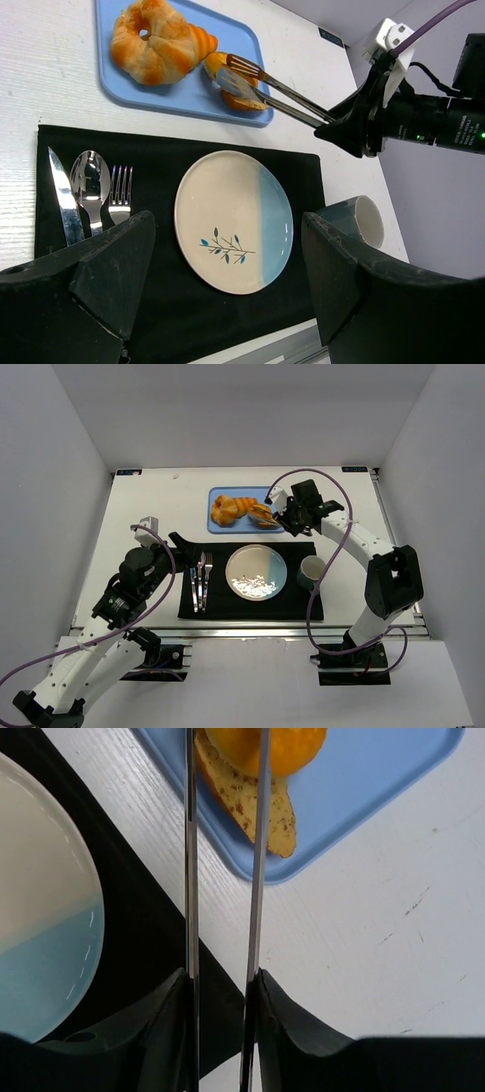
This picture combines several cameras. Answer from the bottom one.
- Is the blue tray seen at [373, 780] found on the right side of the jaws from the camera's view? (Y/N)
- Y
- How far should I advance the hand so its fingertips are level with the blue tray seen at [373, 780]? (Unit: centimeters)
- Roughly 17.7cm ahead of the tips.
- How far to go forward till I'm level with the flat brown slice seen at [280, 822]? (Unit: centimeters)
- 12.0cm ahead.
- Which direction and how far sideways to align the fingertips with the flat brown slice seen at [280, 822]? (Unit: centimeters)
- Close to 3.5cm right.
